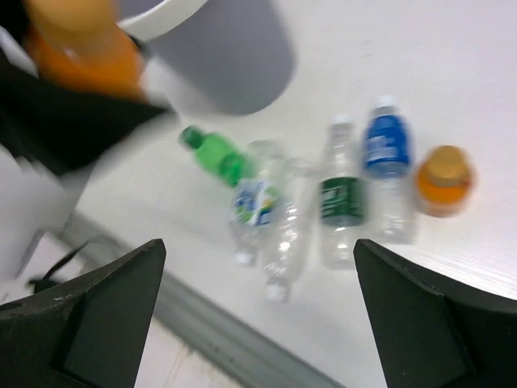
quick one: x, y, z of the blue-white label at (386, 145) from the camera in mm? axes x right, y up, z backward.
(163, 67, -415)

